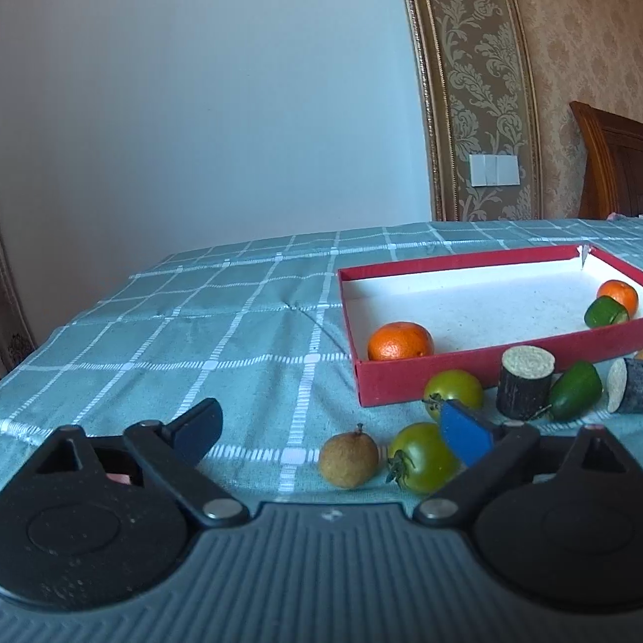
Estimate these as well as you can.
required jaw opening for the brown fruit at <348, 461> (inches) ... 1.2
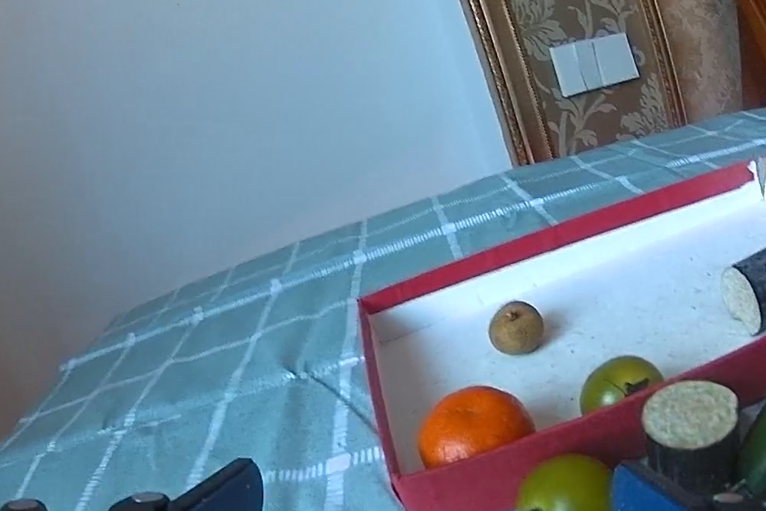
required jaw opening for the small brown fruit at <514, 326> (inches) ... 1.2
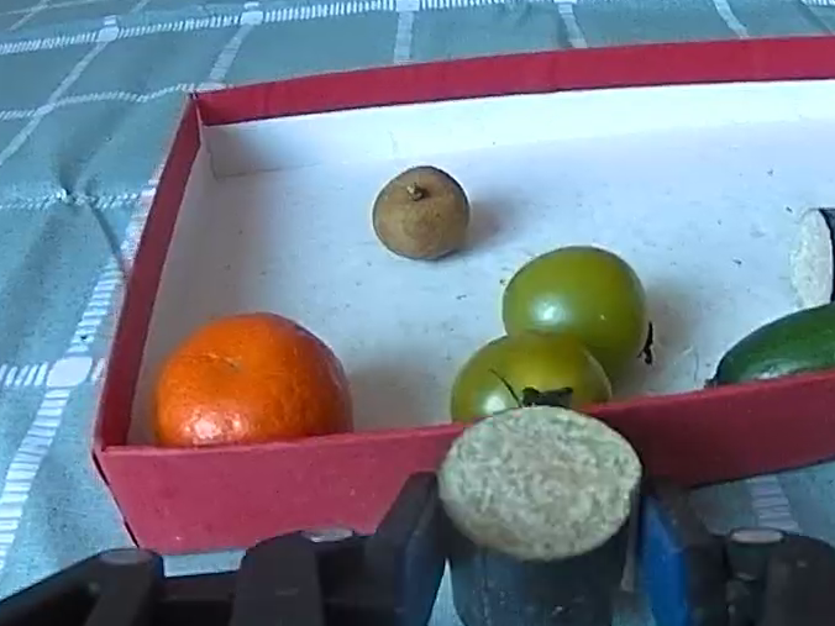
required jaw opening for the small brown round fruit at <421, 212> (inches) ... 1.1
